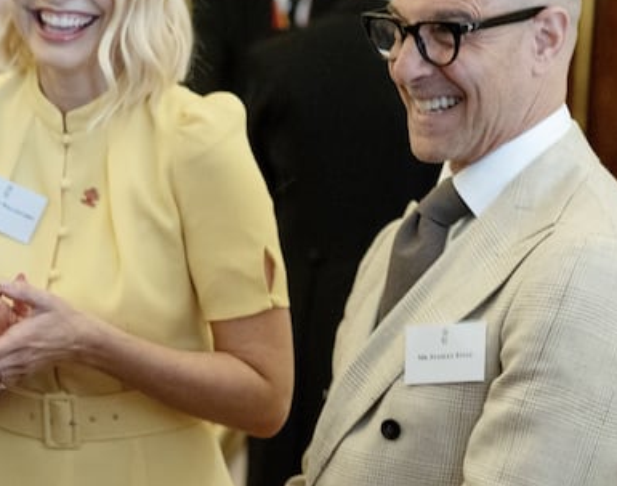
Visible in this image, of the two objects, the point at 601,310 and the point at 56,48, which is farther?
the point at 56,48

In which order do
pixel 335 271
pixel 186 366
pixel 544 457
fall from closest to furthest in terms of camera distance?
pixel 544 457 < pixel 186 366 < pixel 335 271

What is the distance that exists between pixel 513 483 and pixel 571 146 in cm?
38

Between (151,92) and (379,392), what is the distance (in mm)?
614

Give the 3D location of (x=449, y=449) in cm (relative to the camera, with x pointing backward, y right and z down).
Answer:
(-164, 14, 20)

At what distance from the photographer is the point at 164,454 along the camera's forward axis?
211 cm

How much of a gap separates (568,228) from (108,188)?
68 centimetres

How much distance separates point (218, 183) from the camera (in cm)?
205

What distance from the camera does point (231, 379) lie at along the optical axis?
6.74 ft

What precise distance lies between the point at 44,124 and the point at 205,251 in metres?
0.29

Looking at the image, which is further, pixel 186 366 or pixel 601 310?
pixel 186 366

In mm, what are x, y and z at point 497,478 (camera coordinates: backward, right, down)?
(-1558, 176, 220)

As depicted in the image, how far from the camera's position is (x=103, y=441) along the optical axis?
2.09 meters

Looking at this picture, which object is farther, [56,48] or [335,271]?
[335,271]

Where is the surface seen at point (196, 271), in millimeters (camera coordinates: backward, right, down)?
(-2064, -140, 36)

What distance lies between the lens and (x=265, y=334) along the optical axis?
2097 millimetres

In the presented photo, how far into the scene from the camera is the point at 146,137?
2101mm

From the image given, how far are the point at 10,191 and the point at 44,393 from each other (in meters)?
0.26

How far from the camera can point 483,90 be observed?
5.64ft

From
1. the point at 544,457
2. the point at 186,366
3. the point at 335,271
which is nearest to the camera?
the point at 544,457

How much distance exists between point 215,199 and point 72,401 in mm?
311

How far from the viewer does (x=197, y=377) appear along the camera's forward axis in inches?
79.8

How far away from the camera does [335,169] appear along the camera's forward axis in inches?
146
